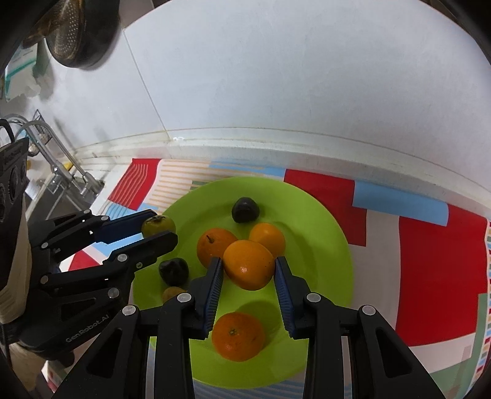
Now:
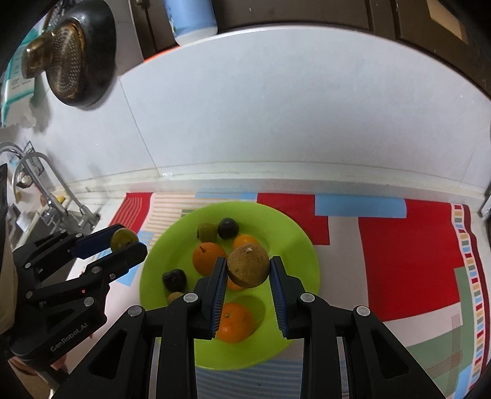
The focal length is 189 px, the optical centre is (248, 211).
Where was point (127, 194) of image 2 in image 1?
[133, 160]
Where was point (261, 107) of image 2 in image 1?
[300, 63]
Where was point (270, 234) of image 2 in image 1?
[298, 224]
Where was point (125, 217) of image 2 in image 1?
[128, 185]
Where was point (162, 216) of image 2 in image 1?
[169, 187]
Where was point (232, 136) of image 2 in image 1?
[260, 96]
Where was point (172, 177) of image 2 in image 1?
[184, 142]
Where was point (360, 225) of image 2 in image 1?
[400, 226]
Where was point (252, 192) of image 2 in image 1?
[279, 167]
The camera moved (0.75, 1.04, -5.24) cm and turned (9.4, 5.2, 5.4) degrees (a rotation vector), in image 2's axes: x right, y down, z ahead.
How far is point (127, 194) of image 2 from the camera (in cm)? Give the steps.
In image 1: (133, 160)
Lens distortion: too large to triangulate
Estimated depth ≈ 34.9 cm
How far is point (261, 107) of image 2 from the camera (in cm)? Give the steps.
In image 1: (300, 63)
Lens distortion: too large to triangulate
Estimated depth ≈ 20.6 cm
